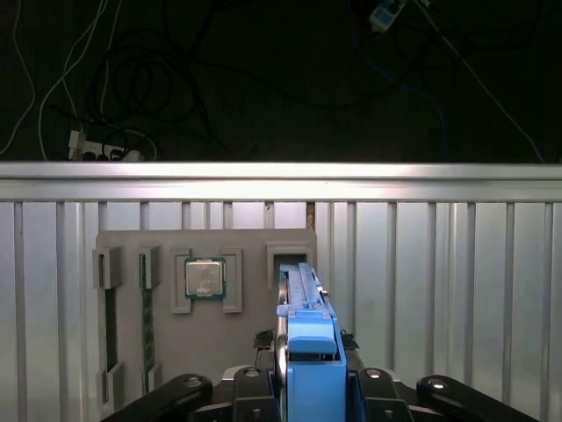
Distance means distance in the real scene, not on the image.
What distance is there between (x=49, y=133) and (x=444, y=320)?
1.27 metres

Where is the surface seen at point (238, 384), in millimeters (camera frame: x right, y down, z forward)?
(-13, 50, 102)

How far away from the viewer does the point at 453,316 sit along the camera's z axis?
0.34 meters

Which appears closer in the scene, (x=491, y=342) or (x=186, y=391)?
(x=186, y=391)

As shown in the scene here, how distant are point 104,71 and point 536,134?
146.7 cm

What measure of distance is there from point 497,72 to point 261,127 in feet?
2.71

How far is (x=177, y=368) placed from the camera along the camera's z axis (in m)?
0.33

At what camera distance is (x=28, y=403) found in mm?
331

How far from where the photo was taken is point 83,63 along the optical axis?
1.13 metres

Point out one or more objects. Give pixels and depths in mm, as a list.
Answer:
- disk (305, 303): 161 mm
- processor chip (204, 280): 312 mm
- grey fixture plate (250, 247): 325 mm

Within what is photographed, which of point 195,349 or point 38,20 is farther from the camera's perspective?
point 38,20

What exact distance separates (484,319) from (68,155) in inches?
48.64

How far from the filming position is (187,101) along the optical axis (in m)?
1.13

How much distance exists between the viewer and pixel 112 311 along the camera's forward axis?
1.042ft

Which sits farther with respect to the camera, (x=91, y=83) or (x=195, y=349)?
(x=91, y=83)

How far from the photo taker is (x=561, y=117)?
3.871ft

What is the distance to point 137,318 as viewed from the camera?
32.3 centimetres

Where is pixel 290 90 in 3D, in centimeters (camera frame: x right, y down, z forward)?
(3.1, -41.0, 113.9)
